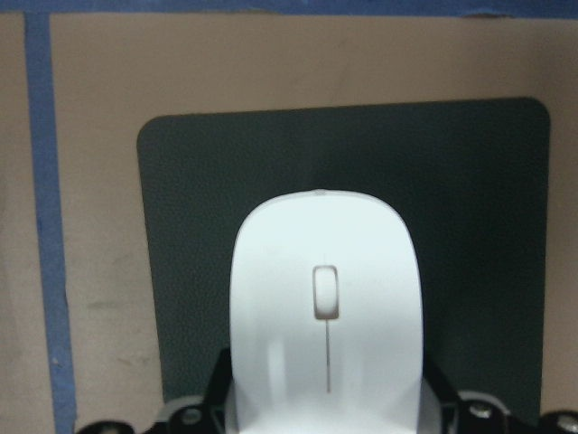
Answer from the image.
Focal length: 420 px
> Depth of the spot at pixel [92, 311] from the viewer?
Looks like 17.4 centimeters.
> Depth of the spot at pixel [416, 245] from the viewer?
Looks like 17.4 centimeters.
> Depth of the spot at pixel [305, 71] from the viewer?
Looks like 16.4 centimeters.
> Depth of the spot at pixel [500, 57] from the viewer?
Looks like 16.5 centimeters.
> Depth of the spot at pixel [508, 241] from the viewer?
Looks like 17.5 centimeters.
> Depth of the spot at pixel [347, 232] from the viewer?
Looks like 13.4 centimeters.
